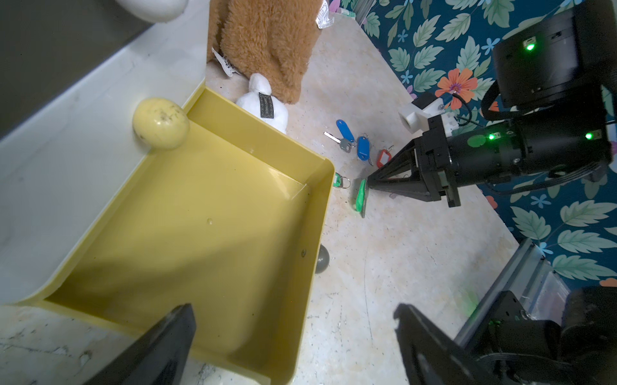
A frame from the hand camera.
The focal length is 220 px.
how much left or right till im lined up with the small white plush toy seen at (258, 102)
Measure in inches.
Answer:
2.0 inches left
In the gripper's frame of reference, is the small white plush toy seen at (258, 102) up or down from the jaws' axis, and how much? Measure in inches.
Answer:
2.5 inches up
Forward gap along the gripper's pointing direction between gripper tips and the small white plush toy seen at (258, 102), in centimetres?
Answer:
Approximately 22.4 centimetres
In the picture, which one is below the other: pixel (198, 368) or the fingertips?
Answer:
Pixel (198, 368)
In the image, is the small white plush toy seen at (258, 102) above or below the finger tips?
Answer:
Above
